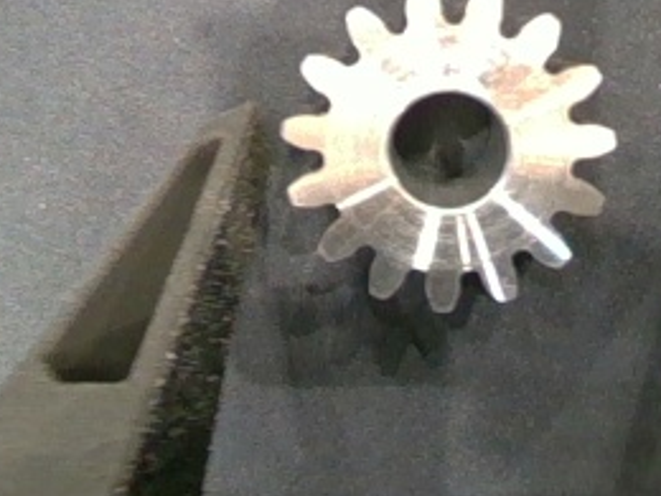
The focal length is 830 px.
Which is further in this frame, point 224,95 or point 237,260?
point 224,95

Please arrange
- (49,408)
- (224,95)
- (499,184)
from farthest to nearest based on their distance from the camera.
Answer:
1. (224,95)
2. (499,184)
3. (49,408)

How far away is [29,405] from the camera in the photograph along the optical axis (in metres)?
0.078

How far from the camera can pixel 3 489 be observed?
2.85 inches

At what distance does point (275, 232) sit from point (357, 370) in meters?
0.026

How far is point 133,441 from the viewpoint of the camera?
0.244 feet

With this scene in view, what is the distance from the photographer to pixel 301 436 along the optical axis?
0.142 meters

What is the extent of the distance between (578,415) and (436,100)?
61 mm

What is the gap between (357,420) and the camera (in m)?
0.140

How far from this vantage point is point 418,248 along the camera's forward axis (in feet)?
0.335

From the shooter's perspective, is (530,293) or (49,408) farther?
(530,293)

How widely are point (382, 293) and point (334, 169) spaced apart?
17mm

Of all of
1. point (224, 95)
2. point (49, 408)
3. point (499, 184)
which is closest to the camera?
point (49, 408)

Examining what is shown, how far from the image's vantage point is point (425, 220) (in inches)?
3.98

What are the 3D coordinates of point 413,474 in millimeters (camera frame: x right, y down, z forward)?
(14, 38, 142)

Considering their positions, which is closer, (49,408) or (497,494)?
(49,408)

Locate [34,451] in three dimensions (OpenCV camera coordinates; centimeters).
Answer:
(-2.5, 1.7, 7.5)

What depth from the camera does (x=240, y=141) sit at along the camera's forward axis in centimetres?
11.1

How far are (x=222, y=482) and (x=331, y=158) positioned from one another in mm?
69

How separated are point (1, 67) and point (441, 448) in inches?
3.65

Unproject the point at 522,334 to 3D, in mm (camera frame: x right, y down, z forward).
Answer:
(31, 14, 134)

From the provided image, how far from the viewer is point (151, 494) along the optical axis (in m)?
0.077
